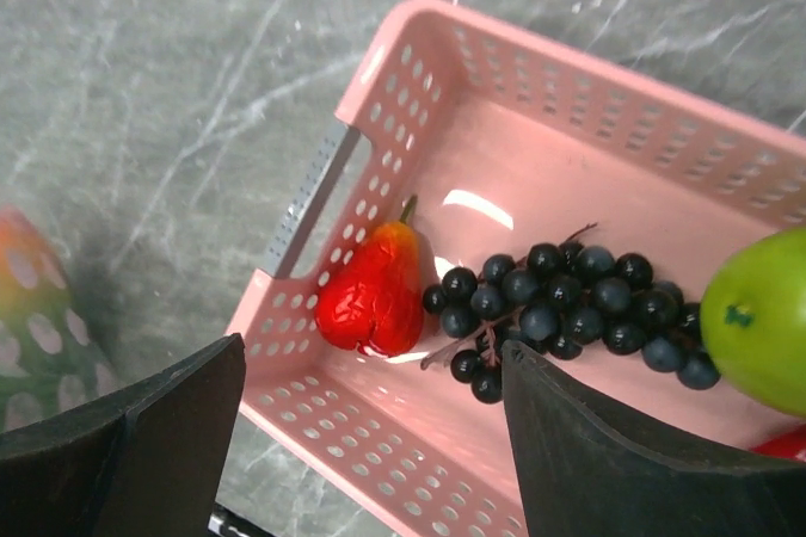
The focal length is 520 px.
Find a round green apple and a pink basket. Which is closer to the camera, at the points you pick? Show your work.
Round green apple: pixel (793, 303), depth ≈ 18.2 cm
Pink basket: pixel (537, 142), depth ≈ 28.5 cm
Comparison: 18.2 < 28.5
Closer to the camera: round green apple
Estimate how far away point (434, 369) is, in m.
0.30
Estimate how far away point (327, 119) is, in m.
0.33
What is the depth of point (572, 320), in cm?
24.1
